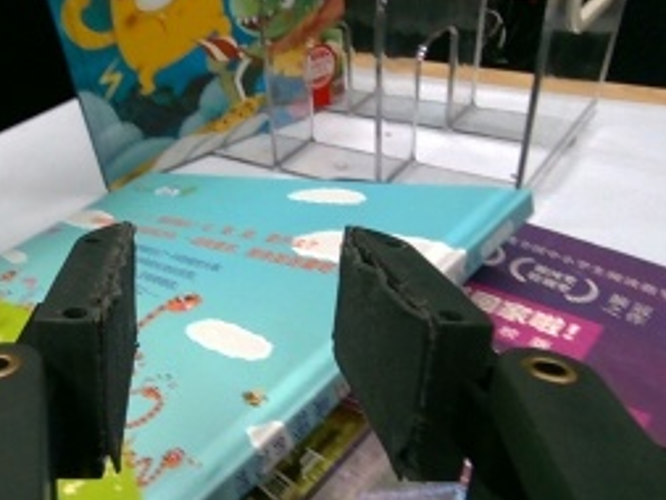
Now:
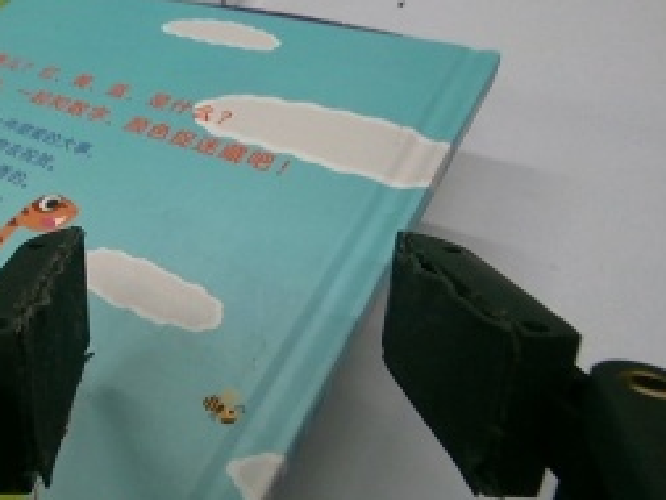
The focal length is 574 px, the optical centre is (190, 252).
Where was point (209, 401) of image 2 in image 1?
moved
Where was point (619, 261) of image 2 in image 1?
out of view
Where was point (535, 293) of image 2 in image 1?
out of view
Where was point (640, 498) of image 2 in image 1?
on the gripper
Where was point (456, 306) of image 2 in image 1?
on the gripper
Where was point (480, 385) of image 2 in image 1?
on the gripper
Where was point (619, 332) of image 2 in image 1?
out of view
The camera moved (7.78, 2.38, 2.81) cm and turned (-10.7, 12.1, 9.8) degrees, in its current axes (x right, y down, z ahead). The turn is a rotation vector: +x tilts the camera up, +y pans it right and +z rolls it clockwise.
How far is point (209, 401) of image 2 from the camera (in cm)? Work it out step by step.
Match in image 1: it moved, so can't triangulate
Estimated depth: about 9.8 cm
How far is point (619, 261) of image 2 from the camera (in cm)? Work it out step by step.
Match in image 1: out of view, so can't triangulate
Estimated depth: about 17.3 cm
